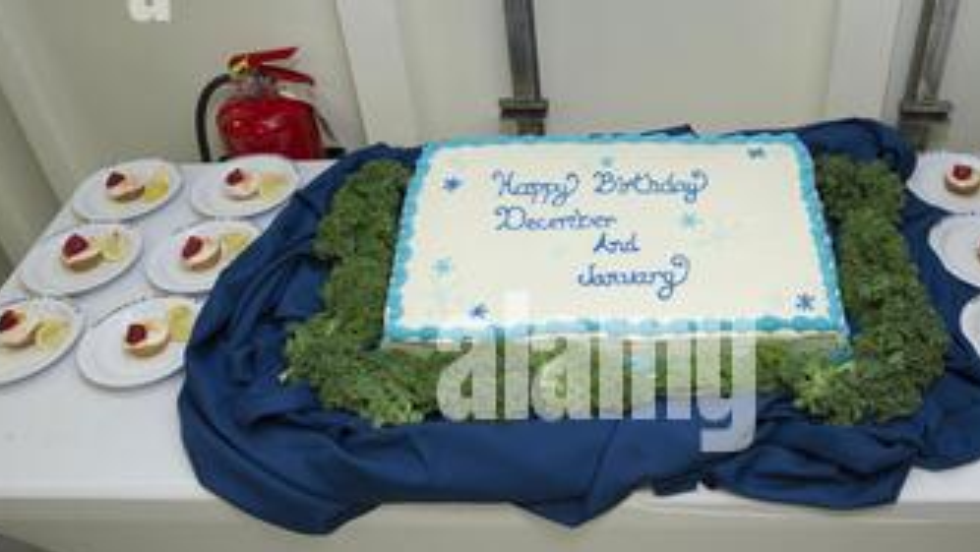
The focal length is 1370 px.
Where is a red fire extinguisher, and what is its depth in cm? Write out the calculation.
Position in the image: (264, 110)
Edges: (199, 101), (323, 119)
Apparent size = √((323 - 199)² + (119 - 101)²) = 125 px
True size ≈ 19.7 cm
Depth = focal length × true size / apparent size = 1370 × 19.7 / 125 = 215.9 cm
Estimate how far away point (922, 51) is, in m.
2.085
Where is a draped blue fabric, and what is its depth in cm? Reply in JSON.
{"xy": [541, 459], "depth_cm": 161.0}
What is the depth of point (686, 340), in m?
1.709
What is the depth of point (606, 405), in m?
1.670
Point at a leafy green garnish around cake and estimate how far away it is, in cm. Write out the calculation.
Position in the image: (777, 364)
Edges: (293, 329), (937, 317)
Apparent size = √((937 - 293)² + (329 - 317)²) = 644 px
True size ≈ 81.4 cm
Depth = focal length × true size / apparent size = 1370 × 81.4 / 644 = 173.2 cm
